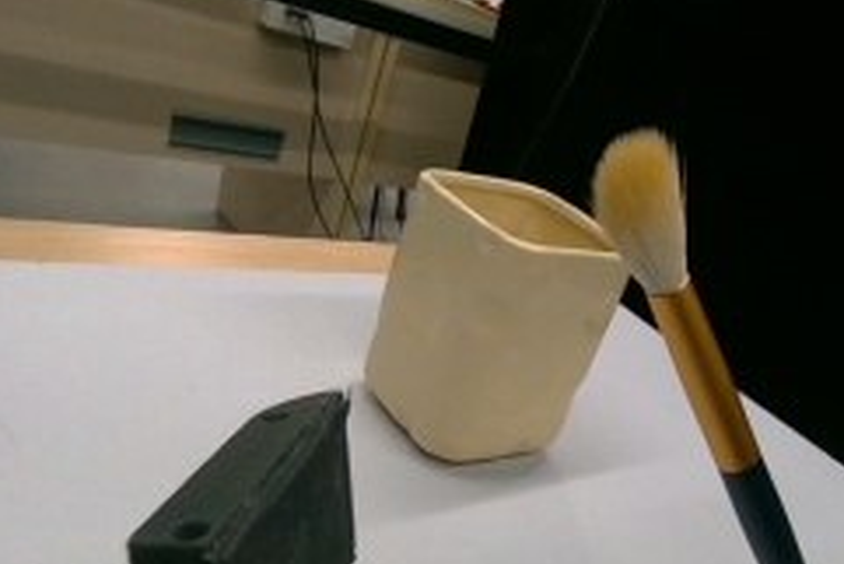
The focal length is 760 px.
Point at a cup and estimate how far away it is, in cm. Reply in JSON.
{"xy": [509, 274], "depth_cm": 29.1}
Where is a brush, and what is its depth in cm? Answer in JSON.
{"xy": [639, 176], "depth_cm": 9.7}
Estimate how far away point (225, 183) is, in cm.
200.1
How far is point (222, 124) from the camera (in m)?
1.41
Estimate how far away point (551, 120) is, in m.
1.43
